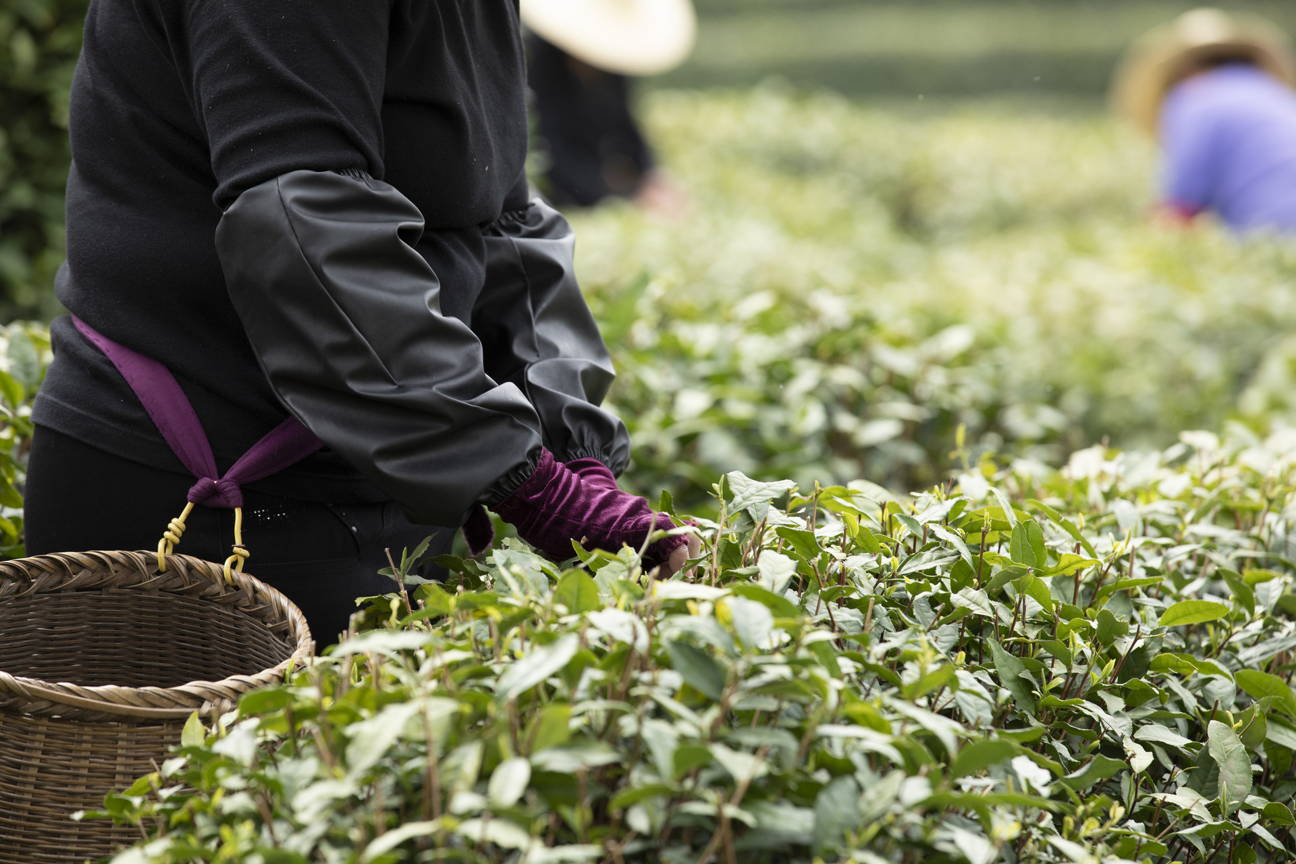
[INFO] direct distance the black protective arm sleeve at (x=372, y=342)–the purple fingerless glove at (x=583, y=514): 0.8 feet
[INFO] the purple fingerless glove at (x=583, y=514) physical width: 0.3 feet
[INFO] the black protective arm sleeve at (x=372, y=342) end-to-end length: 1.1 feet
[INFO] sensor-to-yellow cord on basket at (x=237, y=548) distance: 4.9 feet
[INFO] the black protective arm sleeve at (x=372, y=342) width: 0.5 feet
